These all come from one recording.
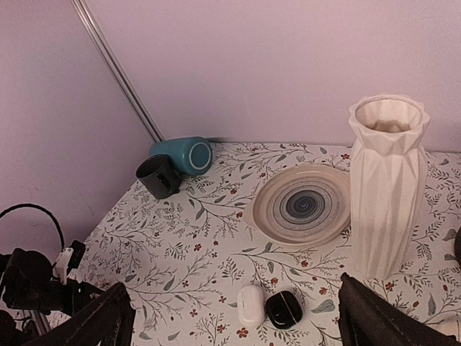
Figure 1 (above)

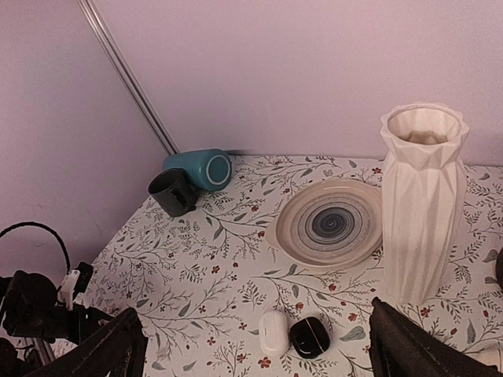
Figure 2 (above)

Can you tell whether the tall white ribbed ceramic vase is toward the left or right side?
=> right
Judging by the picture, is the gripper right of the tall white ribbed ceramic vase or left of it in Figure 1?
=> left
